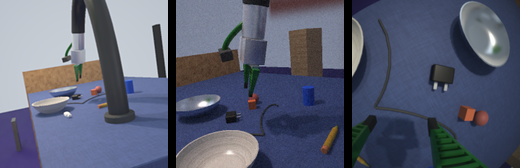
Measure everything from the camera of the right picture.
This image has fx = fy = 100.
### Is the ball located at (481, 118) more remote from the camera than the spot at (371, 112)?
Yes

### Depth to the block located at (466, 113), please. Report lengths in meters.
About 0.201 meters

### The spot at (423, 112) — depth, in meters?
About 0.203 meters

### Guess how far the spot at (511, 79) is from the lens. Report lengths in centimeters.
About 29.4 centimeters

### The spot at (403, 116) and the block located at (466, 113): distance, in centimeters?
About 13.1 centimeters

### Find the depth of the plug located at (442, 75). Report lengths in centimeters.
About 18.6 centimeters

